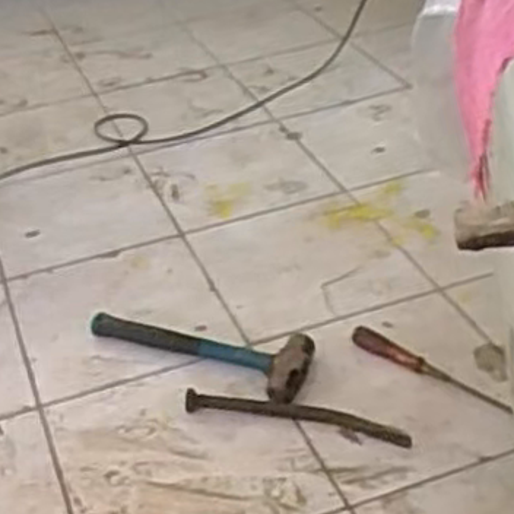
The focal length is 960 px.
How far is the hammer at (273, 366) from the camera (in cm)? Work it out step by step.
Edges: (91, 332), (313, 356)
True size across the line of sight ≈ 31.3 cm
Apparent size = √((313 − 91)² + (356 − 332)²) = 223 px
Distance = focal length × true size / apparent size = 960 × 31.3 / 223 = 134.7 cm
